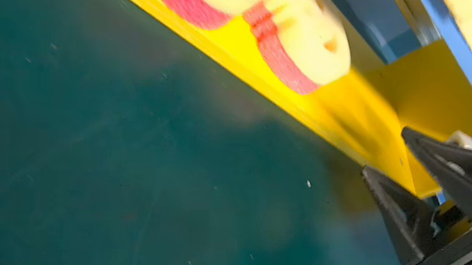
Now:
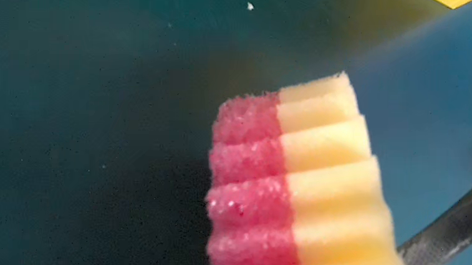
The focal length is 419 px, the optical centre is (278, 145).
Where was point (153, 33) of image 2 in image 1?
[269, 191]
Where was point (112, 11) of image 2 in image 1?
[255, 178]
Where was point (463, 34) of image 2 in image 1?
hidden
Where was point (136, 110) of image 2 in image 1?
[262, 231]
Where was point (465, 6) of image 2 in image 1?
[417, 200]
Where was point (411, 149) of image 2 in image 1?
out of view
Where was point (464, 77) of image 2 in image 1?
hidden
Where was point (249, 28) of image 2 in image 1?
[306, 196]
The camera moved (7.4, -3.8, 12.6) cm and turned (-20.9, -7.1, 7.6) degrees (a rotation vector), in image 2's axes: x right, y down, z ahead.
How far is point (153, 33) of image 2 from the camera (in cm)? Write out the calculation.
In image 1: (269, 191)
Lens distortion: small, but non-square pixels can throw off triangulation
Depth by eye ≈ 15.7 cm
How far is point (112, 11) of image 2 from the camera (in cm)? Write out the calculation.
In image 1: (255, 178)
Lens distortion: small, but non-square pixels can throw off triangulation
Depth by eye ≈ 14.8 cm
